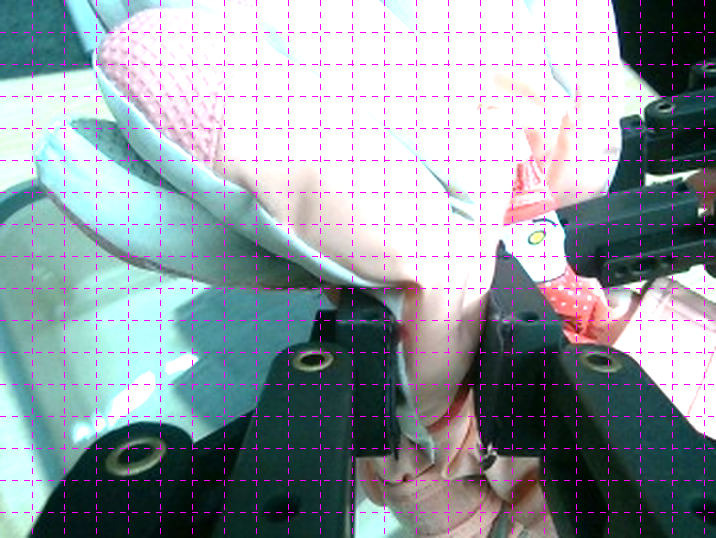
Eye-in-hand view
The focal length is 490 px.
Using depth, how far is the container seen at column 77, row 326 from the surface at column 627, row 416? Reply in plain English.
Looks like 31 cm.

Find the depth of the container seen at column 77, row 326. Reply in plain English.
Approximately 30 cm.

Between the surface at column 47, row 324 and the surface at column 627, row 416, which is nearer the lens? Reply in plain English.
The nearer one is the surface at column 627, row 416.

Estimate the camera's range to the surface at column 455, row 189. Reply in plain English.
I'd estimate 8 cm.

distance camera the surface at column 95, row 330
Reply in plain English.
That's 30 cm.

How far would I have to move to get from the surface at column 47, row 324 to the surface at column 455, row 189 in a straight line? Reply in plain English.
28 cm or so.

